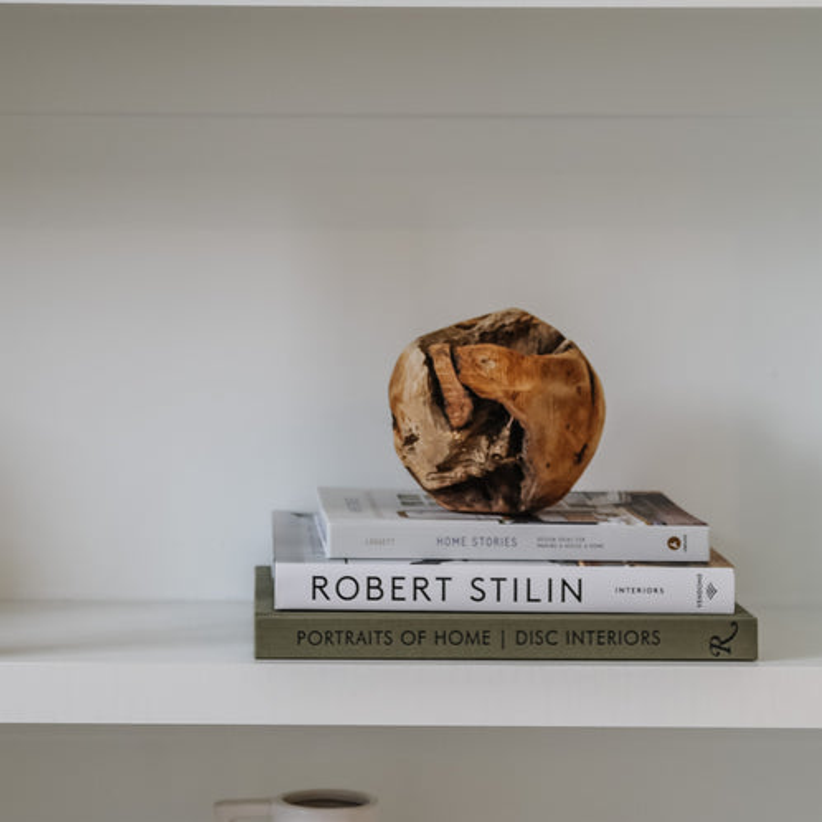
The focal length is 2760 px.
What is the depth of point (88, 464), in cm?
206.5
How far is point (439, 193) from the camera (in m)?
2.059
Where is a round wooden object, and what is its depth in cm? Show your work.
Location: (497, 413)
Opposite edges: (388, 396), (599, 429)
Apparent span = √((599 − 388)² + (429 − 396)²) = 214 px
Real span ≈ 14.4 cm
Distance from the camera = focal length × real span ÷ apparent span = 2760 × 14.4 ÷ 214 = 185.7 cm
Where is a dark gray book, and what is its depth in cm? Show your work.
Location: (497, 636)
Opposite edges: (255, 631), (755, 639)
Apparent span = √((755 − 255)² + (639 − 631)²) = 500 px
Real span ≈ 32.3 cm
Distance from the camera = focal length × real span ÷ apparent span = 2760 × 32.3 ÷ 500 = 178.3 cm
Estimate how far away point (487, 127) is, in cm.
205.9
